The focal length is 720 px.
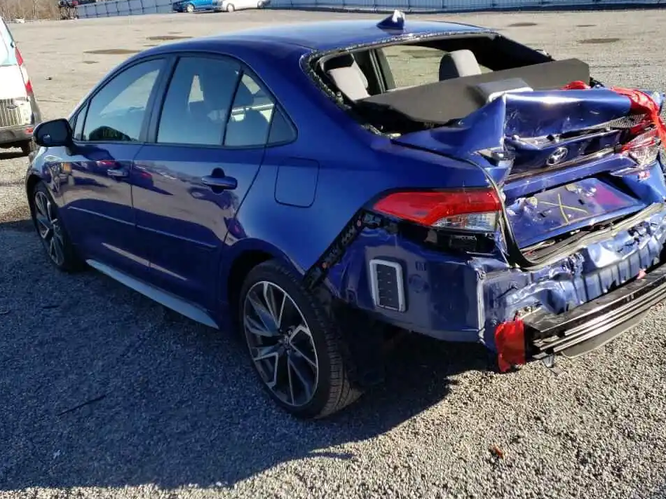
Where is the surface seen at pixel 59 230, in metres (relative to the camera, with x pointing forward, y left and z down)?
(5.42, 2.03, -0.14)

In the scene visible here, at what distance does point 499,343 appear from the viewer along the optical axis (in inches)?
106

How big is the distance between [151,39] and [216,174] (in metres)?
25.8

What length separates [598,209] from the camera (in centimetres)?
327

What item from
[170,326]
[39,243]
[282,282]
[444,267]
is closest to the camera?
[444,267]

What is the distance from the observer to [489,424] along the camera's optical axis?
3211 millimetres

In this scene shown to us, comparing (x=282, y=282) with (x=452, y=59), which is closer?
(x=282, y=282)

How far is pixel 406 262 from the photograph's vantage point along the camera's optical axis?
2682 millimetres

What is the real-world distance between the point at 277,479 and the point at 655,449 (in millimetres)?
1562

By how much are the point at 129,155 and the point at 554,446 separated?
9.17 feet

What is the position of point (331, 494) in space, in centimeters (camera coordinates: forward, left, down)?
(285, 1, 98)

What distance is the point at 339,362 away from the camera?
3.07 m

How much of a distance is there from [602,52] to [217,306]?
555 inches

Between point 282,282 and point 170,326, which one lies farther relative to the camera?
point 170,326

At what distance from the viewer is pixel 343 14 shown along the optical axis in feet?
120

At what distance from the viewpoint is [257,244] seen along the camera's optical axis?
10.6 ft

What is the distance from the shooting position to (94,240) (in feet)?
16.0

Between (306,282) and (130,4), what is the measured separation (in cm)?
6922

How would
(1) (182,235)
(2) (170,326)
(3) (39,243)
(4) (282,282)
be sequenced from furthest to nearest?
(3) (39,243), (2) (170,326), (1) (182,235), (4) (282,282)

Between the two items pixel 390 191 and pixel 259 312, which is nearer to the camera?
pixel 390 191

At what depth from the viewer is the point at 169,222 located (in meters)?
3.89

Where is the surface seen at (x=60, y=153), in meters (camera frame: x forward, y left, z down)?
(5.13, 1.91, -0.68)

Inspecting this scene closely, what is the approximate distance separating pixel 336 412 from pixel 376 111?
138 cm
